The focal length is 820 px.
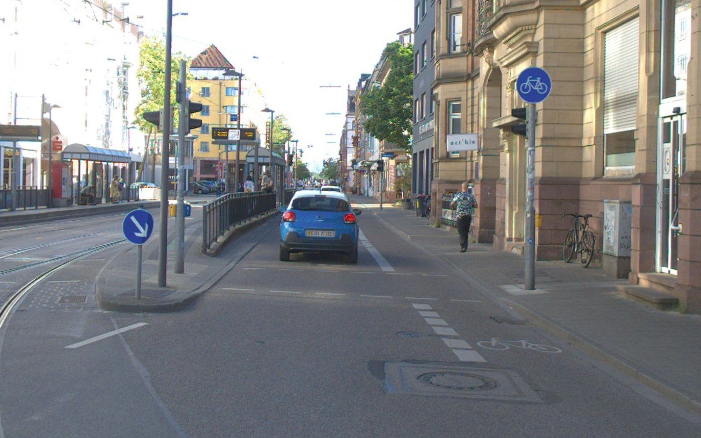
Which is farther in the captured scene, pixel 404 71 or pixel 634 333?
pixel 404 71

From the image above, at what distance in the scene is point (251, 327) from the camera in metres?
8.02

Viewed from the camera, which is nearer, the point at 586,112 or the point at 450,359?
the point at 450,359

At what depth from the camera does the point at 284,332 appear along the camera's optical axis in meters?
7.81

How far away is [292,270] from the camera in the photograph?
47.9ft

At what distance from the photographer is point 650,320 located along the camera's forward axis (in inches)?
356

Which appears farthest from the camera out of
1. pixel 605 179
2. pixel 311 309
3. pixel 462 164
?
pixel 462 164

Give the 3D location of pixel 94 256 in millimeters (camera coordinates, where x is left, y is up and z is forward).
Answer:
(5127, -714, 16390)

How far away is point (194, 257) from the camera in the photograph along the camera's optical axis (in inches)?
625

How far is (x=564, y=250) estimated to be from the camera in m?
18.3

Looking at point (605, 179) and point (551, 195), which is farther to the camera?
point (551, 195)

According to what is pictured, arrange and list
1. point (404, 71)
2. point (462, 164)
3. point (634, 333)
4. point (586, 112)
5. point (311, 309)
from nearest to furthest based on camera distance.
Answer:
point (634, 333), point (311, 309), point (586, 112), point (462, 164), point (404, 71)

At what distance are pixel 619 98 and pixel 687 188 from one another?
630cm

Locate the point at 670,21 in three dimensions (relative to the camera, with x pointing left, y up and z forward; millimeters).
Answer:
(-4766, 2802, 12310)

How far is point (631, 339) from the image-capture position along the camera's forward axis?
801cm

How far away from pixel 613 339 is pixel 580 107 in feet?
35.6

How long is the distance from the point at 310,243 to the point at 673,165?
7.52 metres

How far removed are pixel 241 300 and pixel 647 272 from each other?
6.21 metres

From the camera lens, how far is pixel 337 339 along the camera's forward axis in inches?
300

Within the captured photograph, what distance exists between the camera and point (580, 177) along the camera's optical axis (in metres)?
18.3

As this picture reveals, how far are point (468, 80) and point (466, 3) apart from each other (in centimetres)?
293

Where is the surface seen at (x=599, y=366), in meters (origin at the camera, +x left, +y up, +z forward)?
(-2.07, -1.17, 6.98)

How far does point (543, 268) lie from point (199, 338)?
9.81 metres
